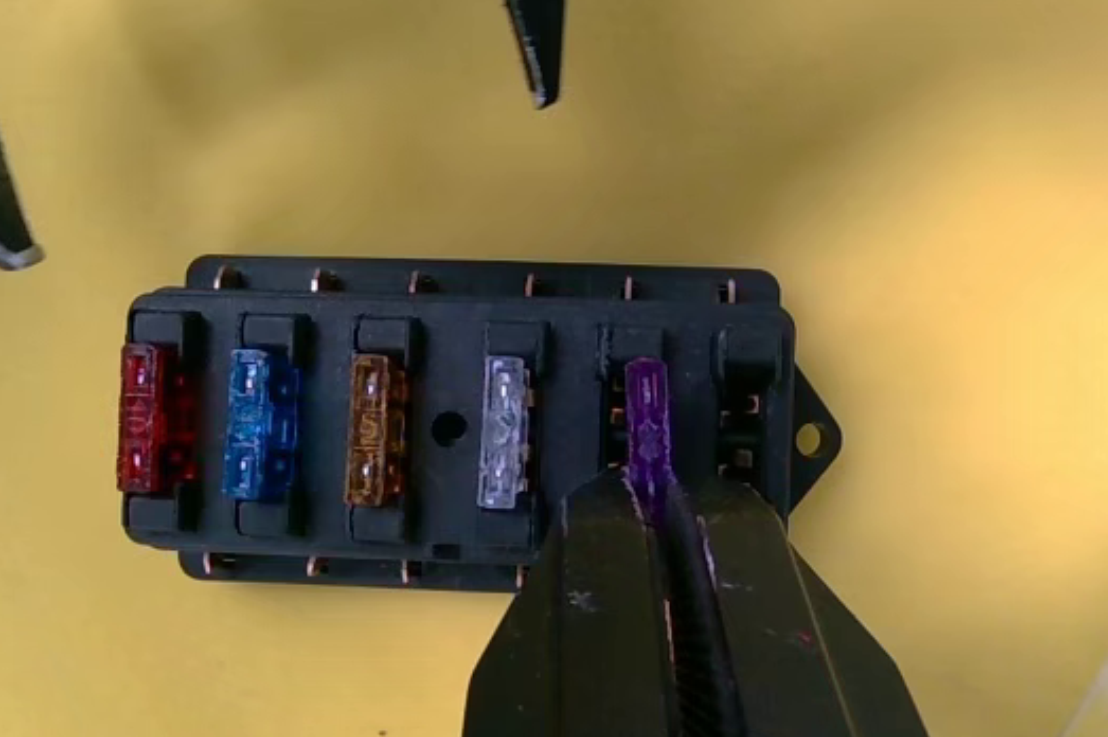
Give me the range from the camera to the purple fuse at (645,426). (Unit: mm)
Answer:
Around 106 millimeters.
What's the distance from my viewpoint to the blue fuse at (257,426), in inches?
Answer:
Around 4.6 inches.
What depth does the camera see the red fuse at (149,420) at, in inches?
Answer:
Around 4.7 inches.
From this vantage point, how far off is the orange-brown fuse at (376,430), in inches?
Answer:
Around 4.6 inches.
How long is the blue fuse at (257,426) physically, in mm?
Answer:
Around 22 millimeters.
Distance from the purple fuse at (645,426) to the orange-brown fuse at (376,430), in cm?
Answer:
Around 3.9 centimeters.
